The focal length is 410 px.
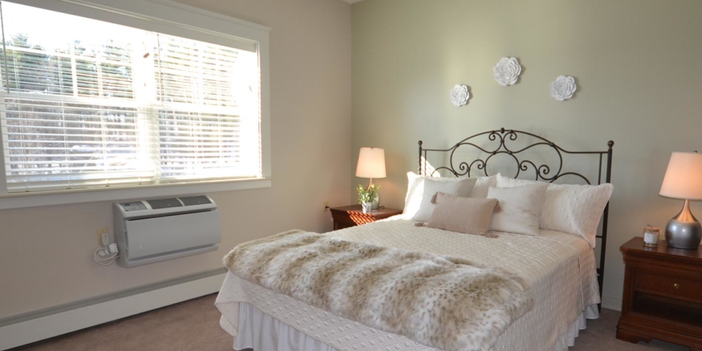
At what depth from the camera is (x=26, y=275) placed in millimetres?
2646

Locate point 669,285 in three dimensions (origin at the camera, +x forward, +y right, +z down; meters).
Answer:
(2.39, 1.94, 0.67)

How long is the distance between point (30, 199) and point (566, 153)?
12.3 feet

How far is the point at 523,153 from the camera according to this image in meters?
3.38

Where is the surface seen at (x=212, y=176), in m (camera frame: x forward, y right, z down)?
(3.53, -1.18, 0.01)

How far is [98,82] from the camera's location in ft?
9.39

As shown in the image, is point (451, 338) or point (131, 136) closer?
point (451, 338)

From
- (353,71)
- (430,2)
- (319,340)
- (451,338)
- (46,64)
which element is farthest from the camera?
(353,71)

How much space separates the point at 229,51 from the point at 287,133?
0.92 m

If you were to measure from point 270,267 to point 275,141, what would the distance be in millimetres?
1939

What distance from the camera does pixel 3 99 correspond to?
8.22 ft

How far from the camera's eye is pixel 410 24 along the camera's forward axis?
13.3 feet

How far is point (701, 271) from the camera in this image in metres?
2.26

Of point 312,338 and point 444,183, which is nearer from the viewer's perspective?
point 312,338

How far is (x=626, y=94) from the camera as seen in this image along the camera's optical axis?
2.85 metres

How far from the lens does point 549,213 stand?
283 centimetres

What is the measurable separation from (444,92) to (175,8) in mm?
2396

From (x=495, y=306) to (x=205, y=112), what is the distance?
110 inches

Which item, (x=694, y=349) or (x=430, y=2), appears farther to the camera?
(x=430, y=2)

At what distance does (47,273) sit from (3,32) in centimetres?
150

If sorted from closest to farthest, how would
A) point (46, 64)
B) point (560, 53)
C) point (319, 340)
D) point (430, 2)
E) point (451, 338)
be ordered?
point (451, 338), point (319, 340), point (46, 64), point (560, 53), point (430, 2)

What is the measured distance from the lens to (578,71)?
10.00 ft

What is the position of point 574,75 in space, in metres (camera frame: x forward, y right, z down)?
(3.07, 1.74, -0.77)
